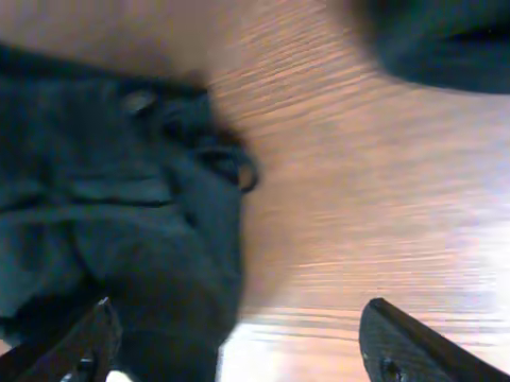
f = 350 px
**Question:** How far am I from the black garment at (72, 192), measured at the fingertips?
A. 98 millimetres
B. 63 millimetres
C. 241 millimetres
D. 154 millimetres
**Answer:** D

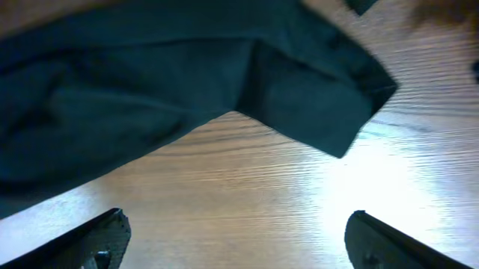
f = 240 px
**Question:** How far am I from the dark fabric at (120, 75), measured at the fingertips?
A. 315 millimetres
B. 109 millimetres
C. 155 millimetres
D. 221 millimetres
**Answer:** C

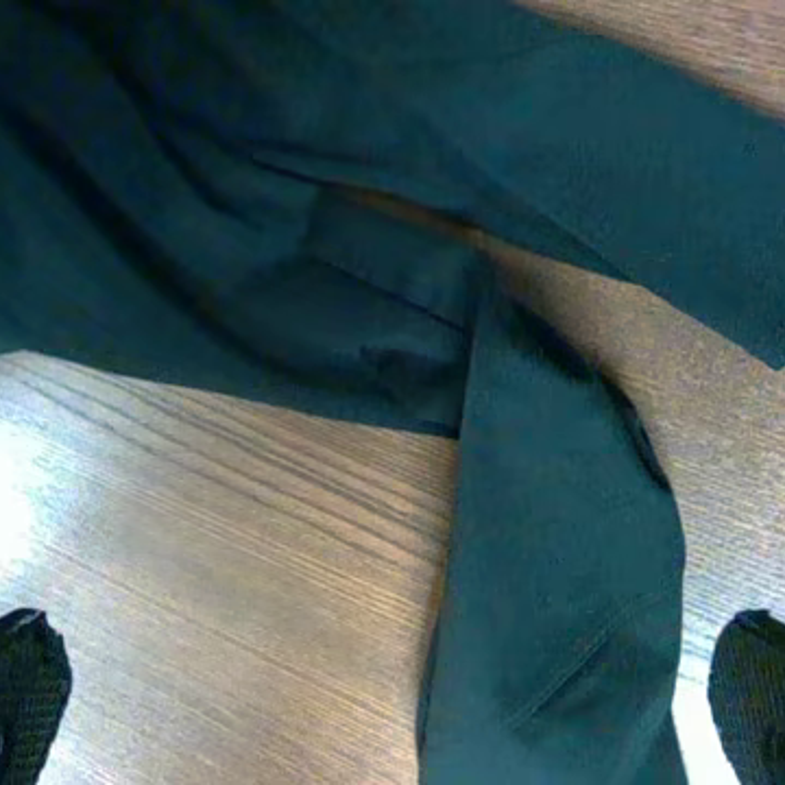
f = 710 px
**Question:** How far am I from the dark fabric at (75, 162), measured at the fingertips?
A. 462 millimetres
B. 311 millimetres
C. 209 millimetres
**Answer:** B

